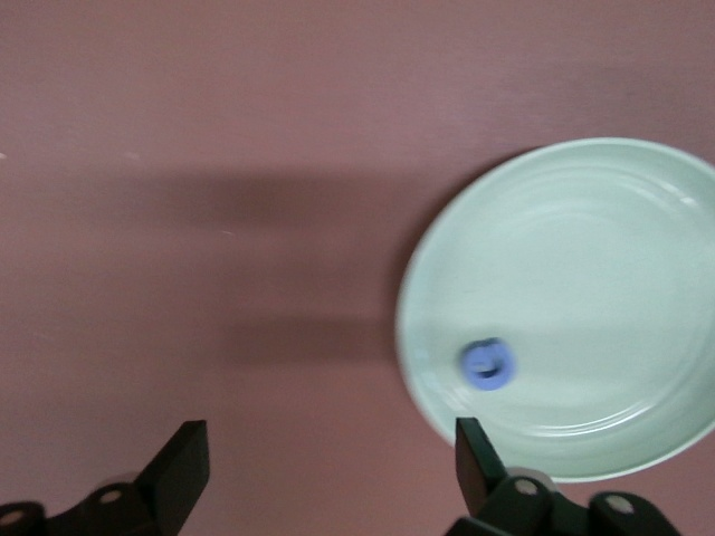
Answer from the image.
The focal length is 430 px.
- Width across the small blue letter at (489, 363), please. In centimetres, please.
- 3.2 cm
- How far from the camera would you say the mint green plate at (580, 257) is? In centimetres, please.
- 24.4 cm
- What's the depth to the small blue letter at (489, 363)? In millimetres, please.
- 258 mm
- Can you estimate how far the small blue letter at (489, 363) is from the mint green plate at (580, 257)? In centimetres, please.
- 8.0 cm
